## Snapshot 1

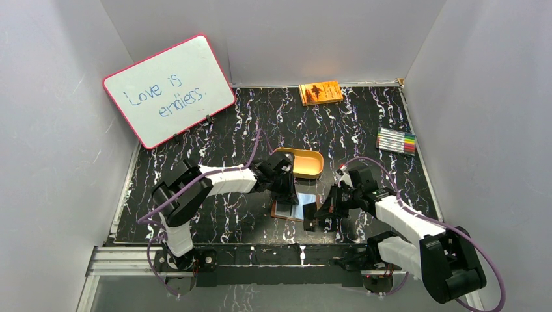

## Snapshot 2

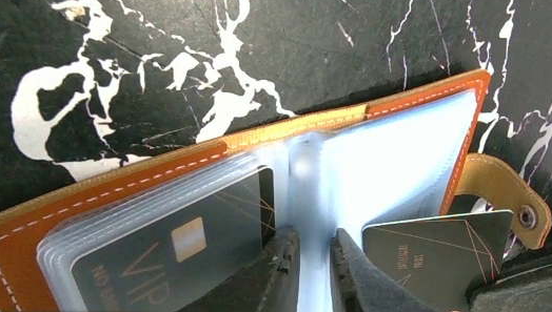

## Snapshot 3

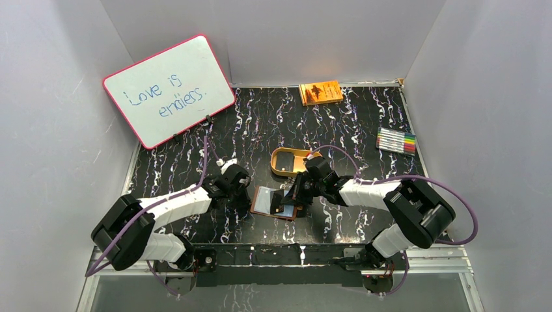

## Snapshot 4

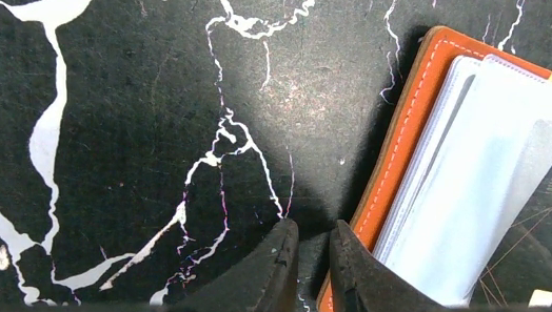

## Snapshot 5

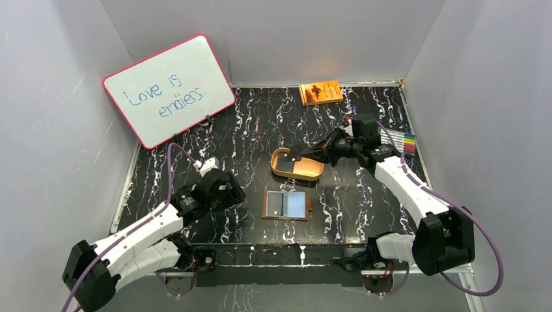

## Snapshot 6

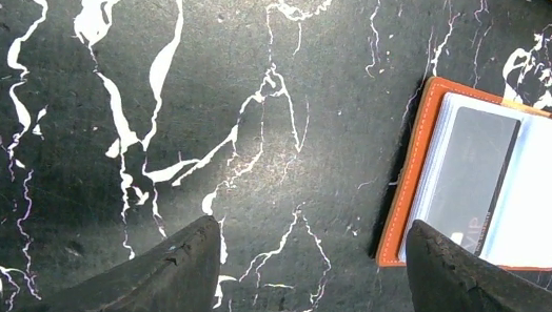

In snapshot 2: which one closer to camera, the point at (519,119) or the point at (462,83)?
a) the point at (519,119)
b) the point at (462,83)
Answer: b) the point at (462,83)
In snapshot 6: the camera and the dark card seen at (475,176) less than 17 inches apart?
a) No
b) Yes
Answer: b) Yes
